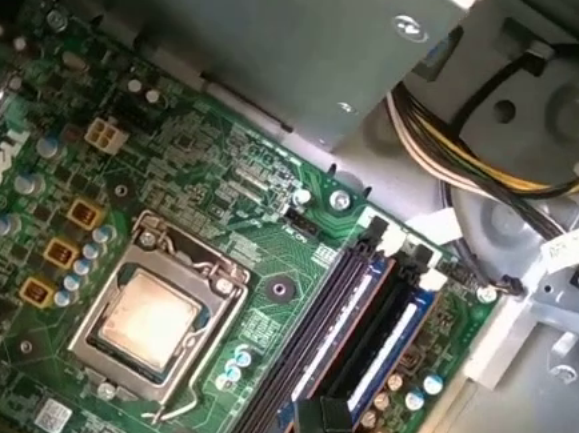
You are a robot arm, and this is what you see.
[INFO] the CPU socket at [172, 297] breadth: 0.050 metres
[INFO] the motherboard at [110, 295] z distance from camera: 0.210 metres
